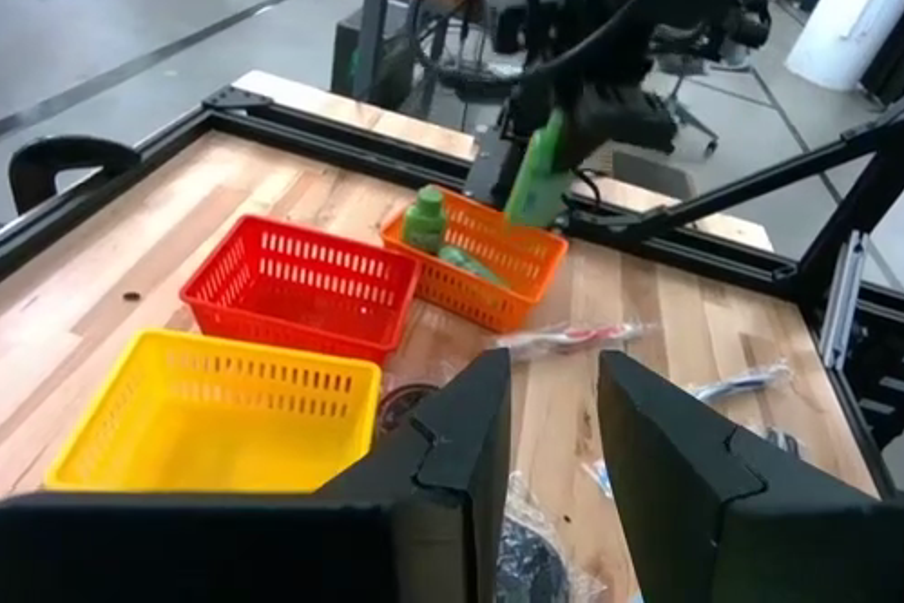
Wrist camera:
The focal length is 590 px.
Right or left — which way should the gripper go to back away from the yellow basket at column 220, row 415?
right
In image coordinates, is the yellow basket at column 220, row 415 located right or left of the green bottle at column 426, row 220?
left
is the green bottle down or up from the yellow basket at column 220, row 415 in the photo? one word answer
up
